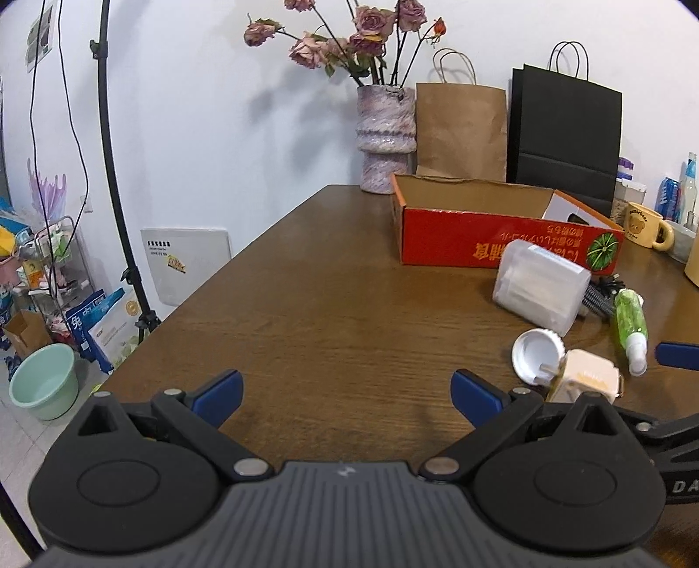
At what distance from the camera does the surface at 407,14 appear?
around 42.6 cm

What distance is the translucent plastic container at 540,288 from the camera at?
around 25.7 cm

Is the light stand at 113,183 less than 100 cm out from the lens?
yes

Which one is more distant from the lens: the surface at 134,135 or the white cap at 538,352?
the surface at 134,135

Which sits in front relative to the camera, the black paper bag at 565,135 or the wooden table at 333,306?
the wooden table

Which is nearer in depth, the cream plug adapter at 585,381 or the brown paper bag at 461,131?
the cream plug adapter

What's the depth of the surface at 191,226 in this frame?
around 101.3 cm

